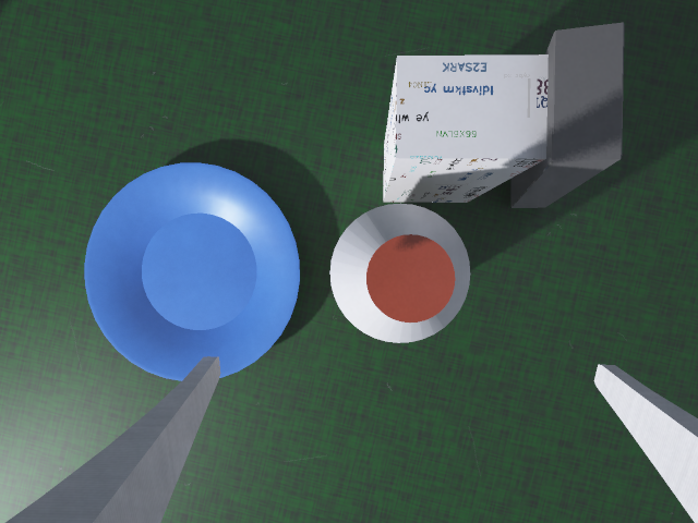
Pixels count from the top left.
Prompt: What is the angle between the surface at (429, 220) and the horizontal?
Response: 59°

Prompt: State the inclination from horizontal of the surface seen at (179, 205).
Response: 28°

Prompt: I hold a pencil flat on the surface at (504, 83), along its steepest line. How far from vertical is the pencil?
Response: 90°

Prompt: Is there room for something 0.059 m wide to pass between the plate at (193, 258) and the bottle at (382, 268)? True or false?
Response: false

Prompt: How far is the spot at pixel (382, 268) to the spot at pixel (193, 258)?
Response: 0.201 m

